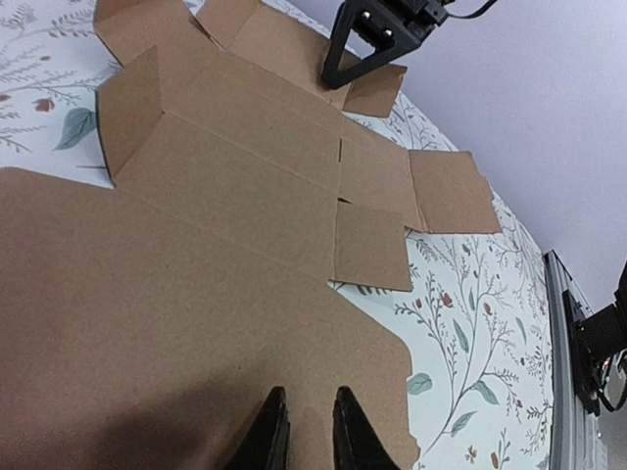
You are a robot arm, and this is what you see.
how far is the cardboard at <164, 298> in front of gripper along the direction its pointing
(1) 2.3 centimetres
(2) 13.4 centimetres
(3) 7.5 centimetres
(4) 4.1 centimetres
(1) 2.3 centimetres
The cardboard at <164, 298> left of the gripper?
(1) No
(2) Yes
(2) Yes
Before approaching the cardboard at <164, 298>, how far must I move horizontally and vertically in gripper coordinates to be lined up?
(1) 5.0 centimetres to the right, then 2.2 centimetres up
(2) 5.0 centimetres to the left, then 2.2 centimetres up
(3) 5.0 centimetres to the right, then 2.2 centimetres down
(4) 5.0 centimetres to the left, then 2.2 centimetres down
(2) 5.0 centimetres to the left, then 2.2 centimetres up
